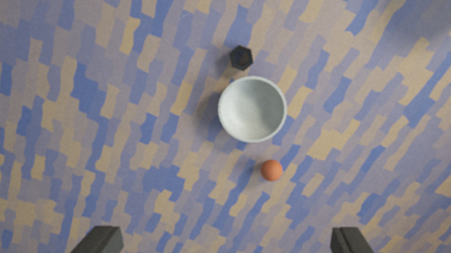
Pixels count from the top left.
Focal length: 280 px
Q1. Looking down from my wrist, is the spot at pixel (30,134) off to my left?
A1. Yes.

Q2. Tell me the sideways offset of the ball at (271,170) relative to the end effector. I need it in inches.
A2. 1.4 inches to the right.

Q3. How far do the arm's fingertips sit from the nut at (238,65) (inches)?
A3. 9.8 inches.

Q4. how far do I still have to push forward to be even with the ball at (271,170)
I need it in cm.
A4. 23.8 centimeters.

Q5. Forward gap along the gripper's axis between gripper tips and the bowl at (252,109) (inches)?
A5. 10.2 inches.

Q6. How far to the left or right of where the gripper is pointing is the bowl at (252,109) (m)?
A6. 0.011 meters to the right.

